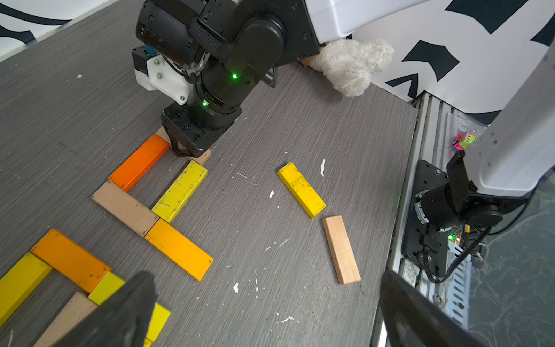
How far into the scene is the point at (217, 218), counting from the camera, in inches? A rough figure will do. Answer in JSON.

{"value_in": 14}

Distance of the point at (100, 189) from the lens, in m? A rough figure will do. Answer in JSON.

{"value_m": 0.31}

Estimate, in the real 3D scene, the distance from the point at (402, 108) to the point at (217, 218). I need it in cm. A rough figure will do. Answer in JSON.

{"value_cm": 49}

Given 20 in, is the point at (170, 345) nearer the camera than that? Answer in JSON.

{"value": true}

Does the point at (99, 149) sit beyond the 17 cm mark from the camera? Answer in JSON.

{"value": true}

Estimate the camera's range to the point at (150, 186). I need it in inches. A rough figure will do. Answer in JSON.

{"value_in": 13}

